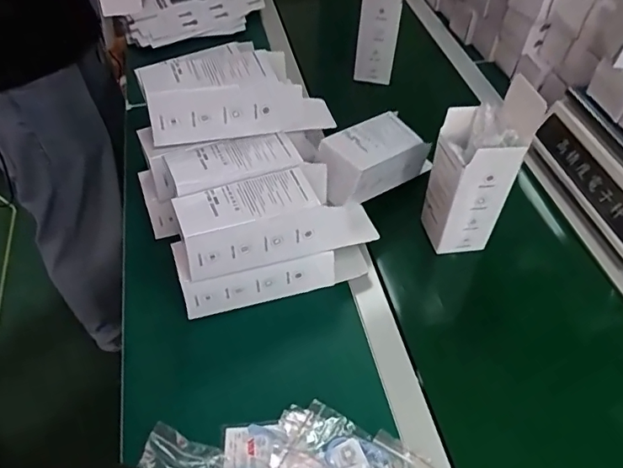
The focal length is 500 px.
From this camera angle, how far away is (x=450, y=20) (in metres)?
1.055

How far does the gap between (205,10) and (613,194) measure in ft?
2.843

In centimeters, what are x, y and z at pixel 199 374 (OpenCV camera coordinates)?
(-13.8, 17.3, 62.5)

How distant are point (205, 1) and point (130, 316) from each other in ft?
2.501

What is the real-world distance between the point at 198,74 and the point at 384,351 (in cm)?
47.1

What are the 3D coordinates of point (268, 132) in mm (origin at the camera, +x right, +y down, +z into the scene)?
(-56, -134, 666)

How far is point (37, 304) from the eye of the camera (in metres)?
1.569

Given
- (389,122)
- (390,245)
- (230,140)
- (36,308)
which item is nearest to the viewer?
(230,140)

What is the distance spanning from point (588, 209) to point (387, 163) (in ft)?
1.042

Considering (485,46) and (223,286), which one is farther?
(485,46)

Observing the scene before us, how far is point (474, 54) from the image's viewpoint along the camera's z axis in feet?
3.629

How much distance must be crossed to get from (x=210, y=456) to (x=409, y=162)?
46.3 cm

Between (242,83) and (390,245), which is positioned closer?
(242,83)

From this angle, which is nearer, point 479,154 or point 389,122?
point 479,154

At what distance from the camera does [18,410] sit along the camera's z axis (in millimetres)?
1558

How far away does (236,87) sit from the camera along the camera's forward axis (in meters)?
0.615

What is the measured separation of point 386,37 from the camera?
886 millimetres

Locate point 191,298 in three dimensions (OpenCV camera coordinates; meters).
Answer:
(-0.147, 0.079, 0.619)

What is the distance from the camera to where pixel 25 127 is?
0.866m

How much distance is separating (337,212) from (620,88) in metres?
0.435

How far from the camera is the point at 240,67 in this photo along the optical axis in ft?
2.090

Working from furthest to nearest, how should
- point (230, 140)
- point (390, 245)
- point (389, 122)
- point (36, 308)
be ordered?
1. point (36, 308)
2. point (390, 245)
3. point (389, 122)
4. point (230, 140)

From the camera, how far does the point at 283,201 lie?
0.602 meters
